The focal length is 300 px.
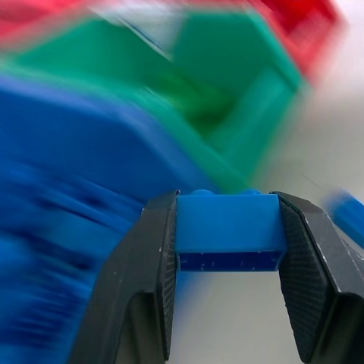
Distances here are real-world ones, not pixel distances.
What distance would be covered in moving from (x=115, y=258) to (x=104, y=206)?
4.41 inches

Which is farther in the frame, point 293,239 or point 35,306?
point 35,306

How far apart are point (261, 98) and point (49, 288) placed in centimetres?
16.4

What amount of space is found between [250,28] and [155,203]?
0.173 m

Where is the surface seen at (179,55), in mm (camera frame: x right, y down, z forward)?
(-2, -107, 251)

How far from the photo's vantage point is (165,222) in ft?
0.257

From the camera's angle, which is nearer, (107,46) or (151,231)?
(151,231)

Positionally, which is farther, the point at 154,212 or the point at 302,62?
the point at 302,62

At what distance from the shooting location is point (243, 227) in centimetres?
8.5

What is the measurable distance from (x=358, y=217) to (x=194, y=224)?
11.3 cm

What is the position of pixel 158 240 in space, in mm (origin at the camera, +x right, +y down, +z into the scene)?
(-6, 14, 71)

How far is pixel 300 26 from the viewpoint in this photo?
0.856ft

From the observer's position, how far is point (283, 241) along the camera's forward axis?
0.266 feet

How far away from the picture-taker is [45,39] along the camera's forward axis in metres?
0.212

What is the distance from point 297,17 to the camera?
0.891 feet

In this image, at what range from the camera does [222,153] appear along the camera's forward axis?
0.158 meters

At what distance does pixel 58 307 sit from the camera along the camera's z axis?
13.7 centimetres
